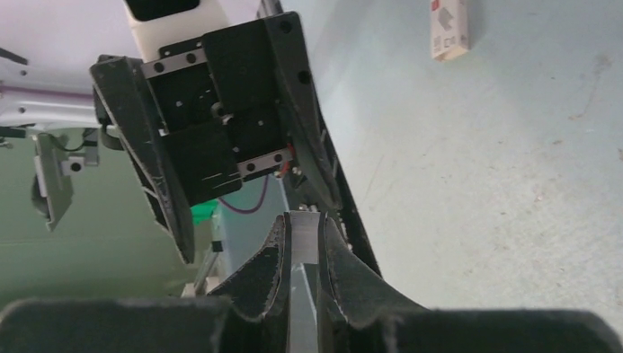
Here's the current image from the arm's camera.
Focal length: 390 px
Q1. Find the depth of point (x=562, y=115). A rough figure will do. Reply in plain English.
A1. Point (x=562, y=115) appears at a camera distance of 25 cm.

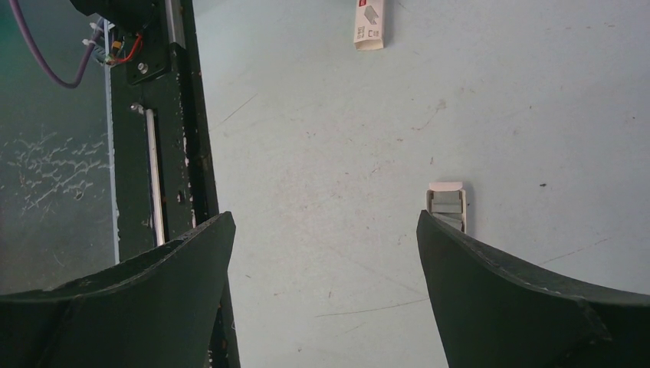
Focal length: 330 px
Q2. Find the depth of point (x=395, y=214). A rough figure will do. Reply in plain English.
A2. Point (x=395, y=214) appears at a camera distance of 32 cm.

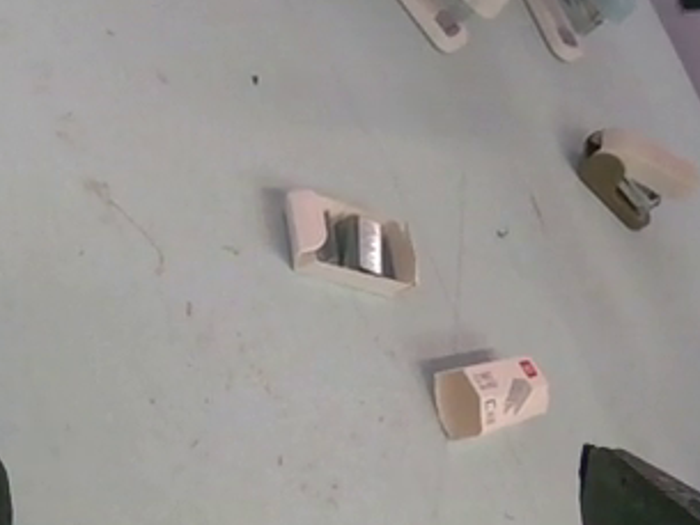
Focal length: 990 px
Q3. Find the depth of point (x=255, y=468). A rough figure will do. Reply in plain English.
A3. Point (x=255, y=468) appears at a camera distance of 34 cm.

